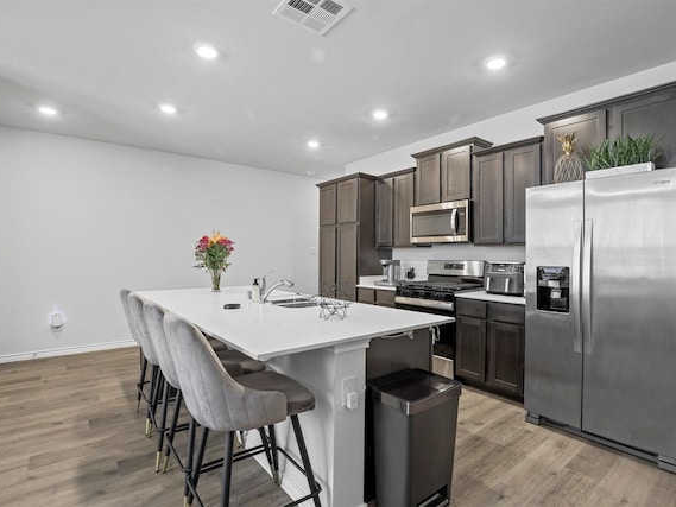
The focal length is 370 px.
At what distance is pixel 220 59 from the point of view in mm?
2788

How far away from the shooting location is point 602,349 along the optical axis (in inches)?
90.7

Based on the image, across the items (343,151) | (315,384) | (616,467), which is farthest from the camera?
(343,151)

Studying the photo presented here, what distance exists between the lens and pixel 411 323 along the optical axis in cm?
184

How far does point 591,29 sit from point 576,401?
2.46 meters

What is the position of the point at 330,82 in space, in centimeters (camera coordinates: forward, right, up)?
(313, -6, 146)

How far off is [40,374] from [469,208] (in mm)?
4816

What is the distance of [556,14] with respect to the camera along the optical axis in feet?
7.08

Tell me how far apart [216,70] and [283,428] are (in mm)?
2677

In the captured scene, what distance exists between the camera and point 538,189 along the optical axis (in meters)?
2.65

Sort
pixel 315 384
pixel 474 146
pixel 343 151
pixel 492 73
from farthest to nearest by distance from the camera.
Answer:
pixel 343 151, pixel 474 146, pixel 492 73, pixel 315 384

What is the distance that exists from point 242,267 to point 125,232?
175cm

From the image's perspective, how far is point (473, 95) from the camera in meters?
3.31

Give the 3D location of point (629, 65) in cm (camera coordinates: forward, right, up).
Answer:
(272, 224, 145)

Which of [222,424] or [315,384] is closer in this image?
[222,424]

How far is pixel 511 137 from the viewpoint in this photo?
3.69 metres

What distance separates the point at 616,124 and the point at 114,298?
19.1ft

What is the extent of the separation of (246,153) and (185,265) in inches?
74.6

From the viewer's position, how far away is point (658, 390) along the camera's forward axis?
2.09 metres

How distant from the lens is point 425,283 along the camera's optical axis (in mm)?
3966

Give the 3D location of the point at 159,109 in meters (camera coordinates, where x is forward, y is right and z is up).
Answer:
(3.78, -1.80, 1.46)

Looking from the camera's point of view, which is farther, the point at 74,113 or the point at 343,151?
the point at 343,151

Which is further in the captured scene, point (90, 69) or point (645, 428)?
point (90, 69)
